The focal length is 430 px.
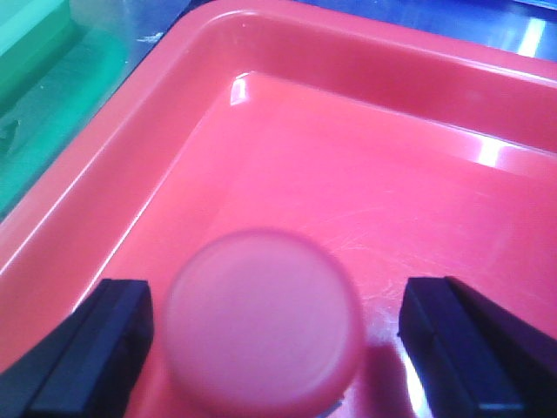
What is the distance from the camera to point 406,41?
18.6 cm

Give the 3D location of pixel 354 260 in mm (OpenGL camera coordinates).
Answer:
(30, -26, -168)

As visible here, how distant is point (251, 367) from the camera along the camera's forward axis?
0.08 m

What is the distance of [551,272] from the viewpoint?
164mm

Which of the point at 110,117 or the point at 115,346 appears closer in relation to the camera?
the point at 115,346

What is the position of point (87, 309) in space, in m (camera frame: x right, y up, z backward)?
(-0.042, -0.025, -0.096)

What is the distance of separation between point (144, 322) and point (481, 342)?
76 millimetres

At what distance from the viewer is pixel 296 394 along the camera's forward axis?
0.08m

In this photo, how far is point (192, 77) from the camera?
192mm

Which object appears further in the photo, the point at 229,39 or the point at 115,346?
the point at 229,39

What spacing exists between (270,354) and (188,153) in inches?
5.03

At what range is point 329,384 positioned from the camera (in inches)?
3.25

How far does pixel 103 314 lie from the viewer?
0.308 feet

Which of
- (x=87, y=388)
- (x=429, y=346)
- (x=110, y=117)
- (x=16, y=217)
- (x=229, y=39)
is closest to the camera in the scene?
(x=87, y=388)

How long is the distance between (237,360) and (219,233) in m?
0.09

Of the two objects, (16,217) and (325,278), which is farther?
(16,217)

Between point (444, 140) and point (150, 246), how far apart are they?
13.6 centimetres

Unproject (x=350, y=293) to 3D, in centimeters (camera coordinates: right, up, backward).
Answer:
(1.6, -2.2, -9.5)

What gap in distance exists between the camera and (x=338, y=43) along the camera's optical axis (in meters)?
0.19

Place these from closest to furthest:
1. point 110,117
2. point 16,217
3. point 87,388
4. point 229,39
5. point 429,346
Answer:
point 87,388 < point 429,346 < point 16,217 < point 110,117 < point 229,39

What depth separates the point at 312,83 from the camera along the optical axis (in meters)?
0.21

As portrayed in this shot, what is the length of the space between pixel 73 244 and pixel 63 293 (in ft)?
0.06

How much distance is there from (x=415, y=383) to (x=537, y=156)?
0.373 ft
